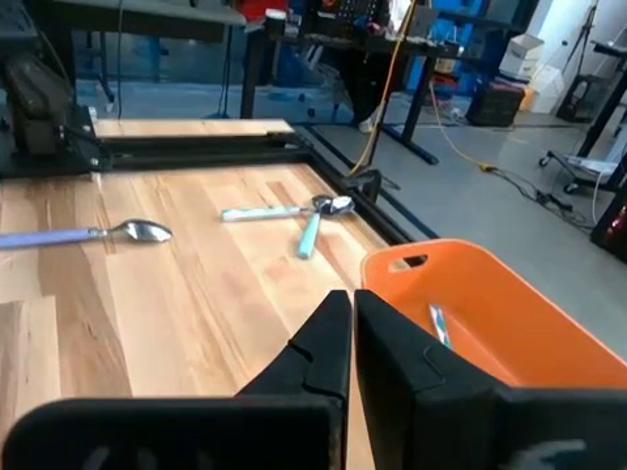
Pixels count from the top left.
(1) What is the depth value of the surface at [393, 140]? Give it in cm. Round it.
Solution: 347 cm
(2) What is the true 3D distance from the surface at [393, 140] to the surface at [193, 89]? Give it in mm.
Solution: 1661 mm
